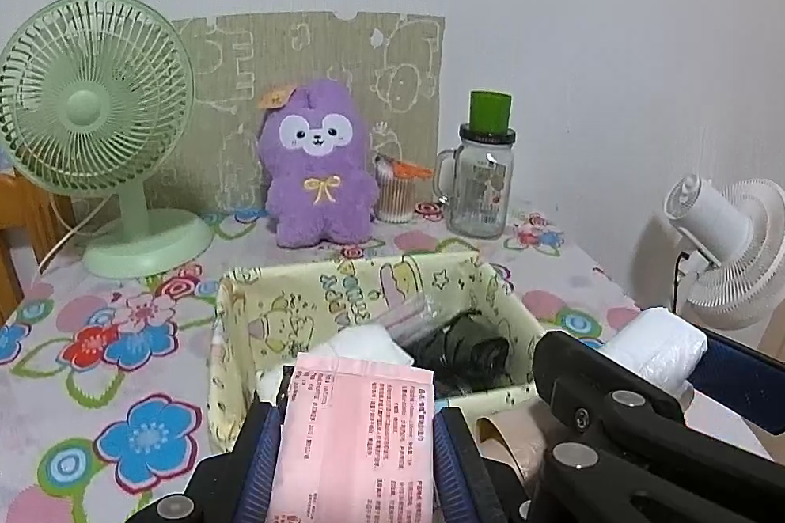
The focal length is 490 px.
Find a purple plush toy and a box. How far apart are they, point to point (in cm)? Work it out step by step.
Purple plush toy: pixel (313, 143), depth ≈ 56.8 cm
Box: pixel (269, 311), depth ≈ 34.8 cm
Difference across the image ≈ 19.3 cm
Depth difference = 56.8 - 34.8 = 22.0 cm
Straight-line distance = √(difference across the image² + depth difference²) = √(19.3² + 22.0²) = 29.3 cm
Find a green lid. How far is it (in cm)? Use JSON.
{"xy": [489, 108], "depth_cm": 53.9}
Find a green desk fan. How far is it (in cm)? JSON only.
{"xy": [93, 82], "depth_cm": 37.2}
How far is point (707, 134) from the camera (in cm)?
73.4
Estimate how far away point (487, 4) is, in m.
0.590
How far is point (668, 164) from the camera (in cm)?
75.7
